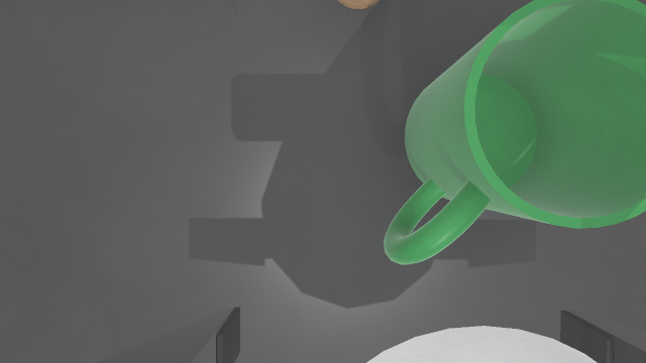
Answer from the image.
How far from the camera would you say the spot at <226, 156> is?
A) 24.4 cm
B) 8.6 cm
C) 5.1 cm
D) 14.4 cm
A
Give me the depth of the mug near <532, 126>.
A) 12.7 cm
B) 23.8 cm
B
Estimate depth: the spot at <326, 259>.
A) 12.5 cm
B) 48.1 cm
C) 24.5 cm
C
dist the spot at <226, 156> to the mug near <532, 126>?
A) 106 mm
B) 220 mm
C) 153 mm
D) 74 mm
C
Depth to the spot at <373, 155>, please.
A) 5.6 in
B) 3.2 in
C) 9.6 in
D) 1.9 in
C
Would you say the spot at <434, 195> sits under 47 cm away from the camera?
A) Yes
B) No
A
